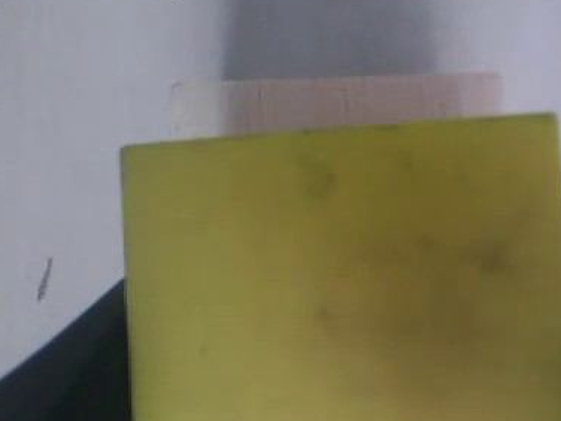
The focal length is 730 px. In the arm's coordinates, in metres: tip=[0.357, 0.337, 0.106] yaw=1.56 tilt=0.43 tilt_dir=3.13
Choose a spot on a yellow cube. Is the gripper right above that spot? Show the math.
Yellow cube: pixel (351, 312)
Where the gripper would land: (358, 325)
Gap right in the image ≈ -0.002 m
Gap up in the image ≈ 0.006 m
Image right, in the arm's axes = (cos(yaw), sin(yaw)) = (cos(1.56), sin(1.56)) = (0.011, 1.000)
Image up, in the arm's axes = (-sin(yaw), cos(yaw)) = (-1.000, 0.011)
Move = gap right * image right + gap up * image up = -0.002 * (0.011, 1.000) + 0.006 * (-1.000, 0.011) = (-0.006, -0.002) m
Target = tip + move = (0.357, 0.337) + (-0.006, -0.002) = (0.351, 0.335) m
Distance to move = sqrt((-0.006)^2 + (-0.002)^2) = 0.006 m
Lined up (within 0.02 m)? 0.006 < 0.02, so yes
